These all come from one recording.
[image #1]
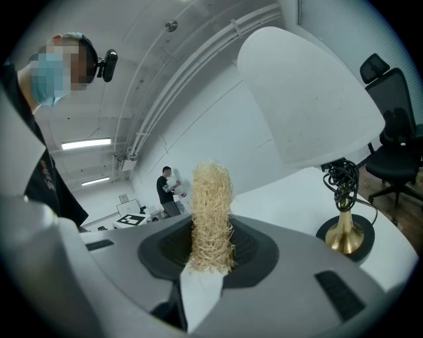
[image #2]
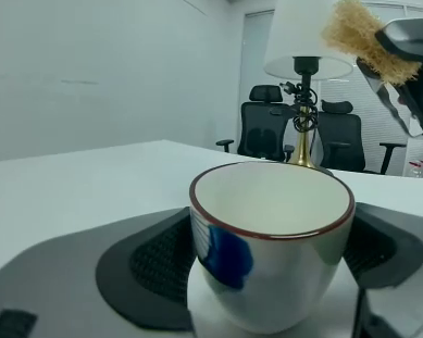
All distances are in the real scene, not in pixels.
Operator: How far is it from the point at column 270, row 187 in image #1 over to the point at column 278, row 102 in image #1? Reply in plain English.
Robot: I'd say 0.63 metres.
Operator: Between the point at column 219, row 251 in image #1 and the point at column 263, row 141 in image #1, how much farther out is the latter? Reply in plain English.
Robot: Just about 1.31 metres.
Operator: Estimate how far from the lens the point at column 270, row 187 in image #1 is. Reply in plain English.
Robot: It's roughly 0.59 metres from the lens.
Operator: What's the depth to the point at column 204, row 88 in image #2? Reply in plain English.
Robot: Somewhere near 1.91 metres.
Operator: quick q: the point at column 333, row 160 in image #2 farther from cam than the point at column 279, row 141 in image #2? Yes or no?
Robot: No.
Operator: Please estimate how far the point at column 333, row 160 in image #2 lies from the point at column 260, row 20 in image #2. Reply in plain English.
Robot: ~2.09 metres
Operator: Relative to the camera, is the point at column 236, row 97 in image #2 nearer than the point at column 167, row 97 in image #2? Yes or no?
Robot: No.
